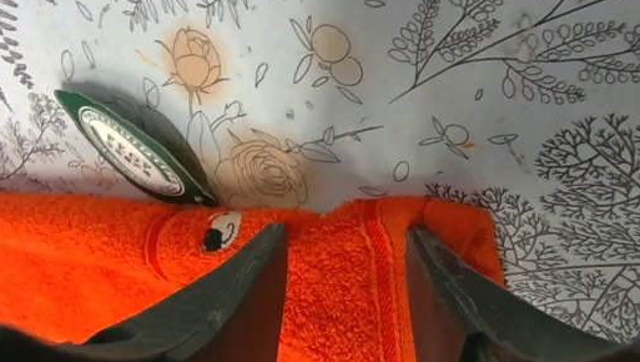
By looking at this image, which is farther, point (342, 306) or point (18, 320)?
point (18, 320)

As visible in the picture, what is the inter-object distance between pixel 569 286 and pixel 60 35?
0.551 feet

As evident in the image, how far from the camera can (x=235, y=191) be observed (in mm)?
178

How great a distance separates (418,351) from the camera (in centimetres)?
12.0

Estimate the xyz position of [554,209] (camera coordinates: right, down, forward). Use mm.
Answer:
(56, 7, 126)

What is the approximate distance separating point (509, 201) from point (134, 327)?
0.297ft

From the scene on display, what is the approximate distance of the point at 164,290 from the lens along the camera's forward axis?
19.9 cm

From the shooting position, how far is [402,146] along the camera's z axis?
13.6cm

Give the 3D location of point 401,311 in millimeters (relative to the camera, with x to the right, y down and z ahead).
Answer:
(23, 36, 149)

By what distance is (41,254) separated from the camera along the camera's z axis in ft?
0.789

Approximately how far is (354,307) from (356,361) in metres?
0.019

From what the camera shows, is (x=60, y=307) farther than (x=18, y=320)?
No

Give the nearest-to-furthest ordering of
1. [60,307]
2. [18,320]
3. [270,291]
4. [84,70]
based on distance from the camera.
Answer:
[270,291] → [84,70] → [60,307] → [18,320]

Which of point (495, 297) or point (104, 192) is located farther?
point (104, 192)

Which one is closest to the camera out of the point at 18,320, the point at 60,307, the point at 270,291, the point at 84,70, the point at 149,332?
the point at 149,332

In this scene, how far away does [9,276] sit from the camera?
0.961ft

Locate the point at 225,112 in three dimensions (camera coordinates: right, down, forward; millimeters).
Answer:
(-27, -20, 159)

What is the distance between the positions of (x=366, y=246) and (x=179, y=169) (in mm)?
68

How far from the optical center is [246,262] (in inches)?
4.42

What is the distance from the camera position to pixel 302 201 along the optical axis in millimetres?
166

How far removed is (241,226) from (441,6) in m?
0.091

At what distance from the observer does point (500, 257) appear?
0.466 feet

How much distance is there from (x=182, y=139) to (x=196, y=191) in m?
0.018
